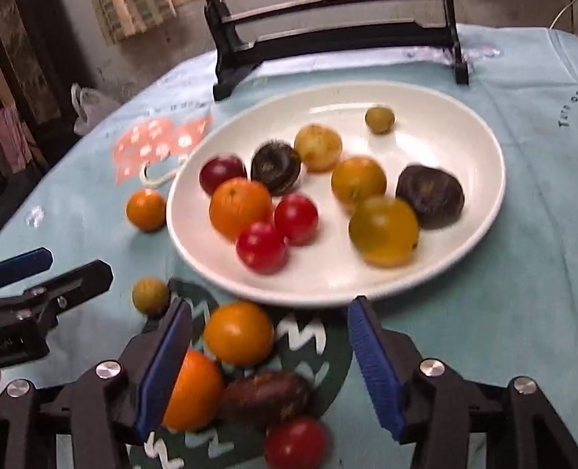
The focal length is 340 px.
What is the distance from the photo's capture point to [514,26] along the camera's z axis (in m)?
0.70

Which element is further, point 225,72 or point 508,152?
point 225,72

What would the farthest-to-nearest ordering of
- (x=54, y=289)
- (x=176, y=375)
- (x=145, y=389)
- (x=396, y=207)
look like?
(x=396, y=207), (x=54, y=289), (x=176, y=375), (x=145, y=389)

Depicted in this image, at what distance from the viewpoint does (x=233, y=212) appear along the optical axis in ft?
0.71

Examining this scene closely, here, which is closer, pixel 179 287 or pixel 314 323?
pixel 314 323

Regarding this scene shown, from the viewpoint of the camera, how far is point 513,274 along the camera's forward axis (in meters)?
0.17

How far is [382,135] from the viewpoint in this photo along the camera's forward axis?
0.28 m

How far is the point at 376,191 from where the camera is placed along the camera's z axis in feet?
0.66

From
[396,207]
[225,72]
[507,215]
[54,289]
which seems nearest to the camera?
[54,289]

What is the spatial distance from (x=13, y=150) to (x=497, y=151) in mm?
2182

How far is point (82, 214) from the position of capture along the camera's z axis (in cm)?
33.5

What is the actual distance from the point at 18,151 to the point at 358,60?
192.7 cm

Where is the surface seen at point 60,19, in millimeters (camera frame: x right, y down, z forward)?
(-1068, -1005, 1051)

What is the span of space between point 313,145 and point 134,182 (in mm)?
218

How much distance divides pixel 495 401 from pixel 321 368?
4.29 inches

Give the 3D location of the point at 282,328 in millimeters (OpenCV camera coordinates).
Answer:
(-4, 55, 189)

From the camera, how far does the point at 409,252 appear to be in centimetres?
17.2

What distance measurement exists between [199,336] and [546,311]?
0.689 ft

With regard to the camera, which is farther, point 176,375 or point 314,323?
point 314,323

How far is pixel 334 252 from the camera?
21.0cm

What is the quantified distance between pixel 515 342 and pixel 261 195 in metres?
0.18

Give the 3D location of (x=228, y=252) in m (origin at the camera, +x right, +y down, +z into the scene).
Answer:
(-0.042, 0.013, 0.229)

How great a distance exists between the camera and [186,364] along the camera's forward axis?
151 millimetres
